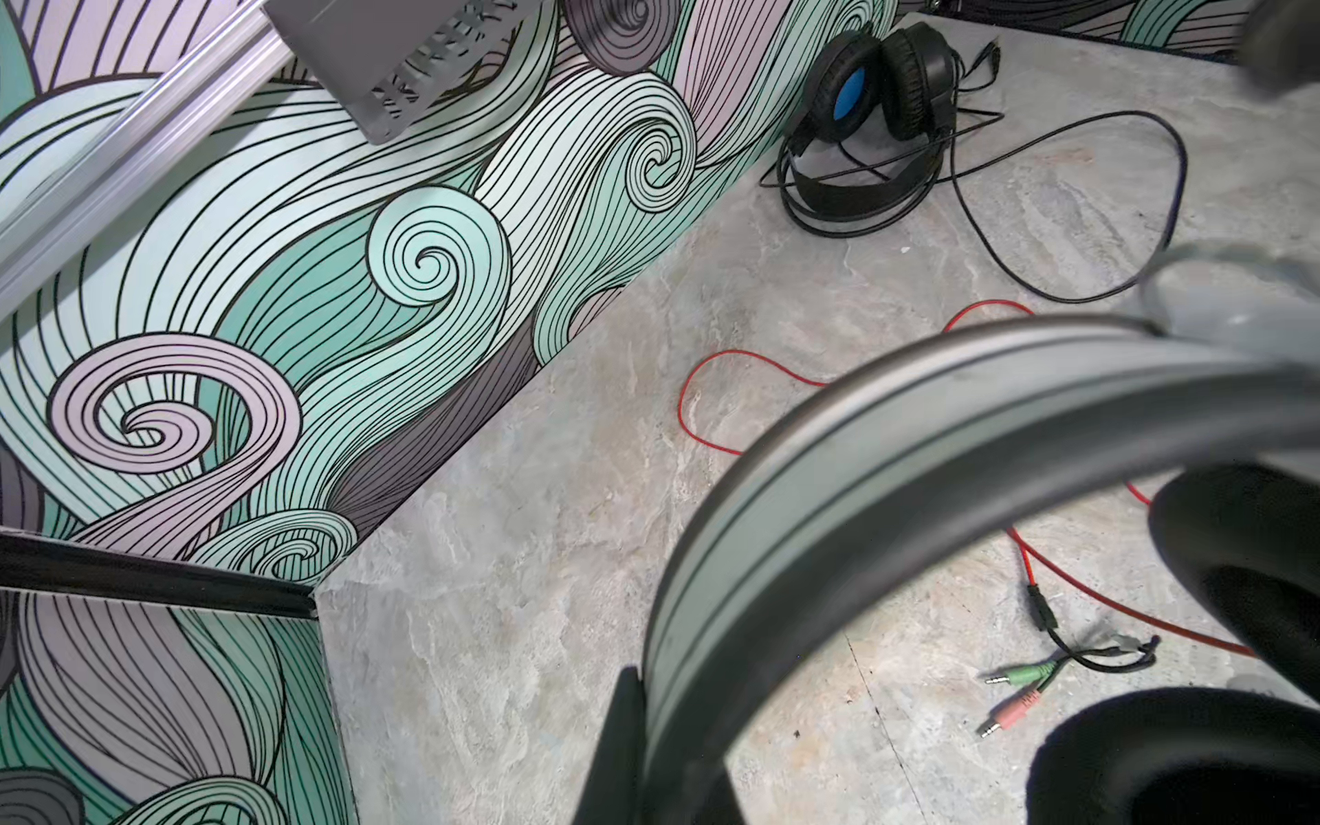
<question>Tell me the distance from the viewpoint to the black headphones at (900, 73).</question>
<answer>That's 491 millimetres.</answer>
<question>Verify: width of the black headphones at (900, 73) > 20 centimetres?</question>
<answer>No.</answer>
